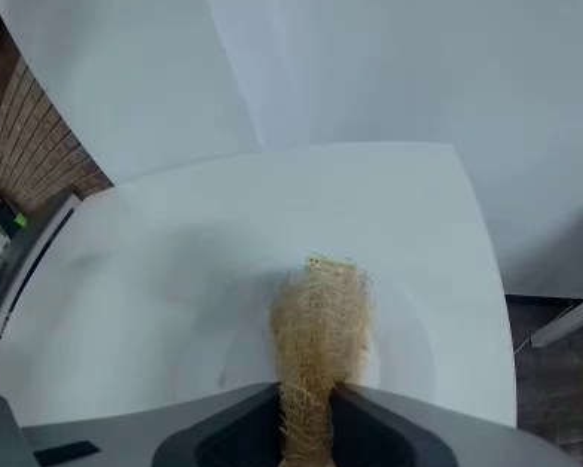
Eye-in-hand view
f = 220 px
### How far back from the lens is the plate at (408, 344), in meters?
Roughly 0.107m.

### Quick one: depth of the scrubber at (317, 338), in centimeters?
It's 8.3cm away.

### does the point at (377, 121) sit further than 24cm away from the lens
yes

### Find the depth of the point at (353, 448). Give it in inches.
It's 2.4in away.

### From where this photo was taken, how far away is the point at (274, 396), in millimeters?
Close to 76mm.

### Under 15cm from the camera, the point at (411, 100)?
no

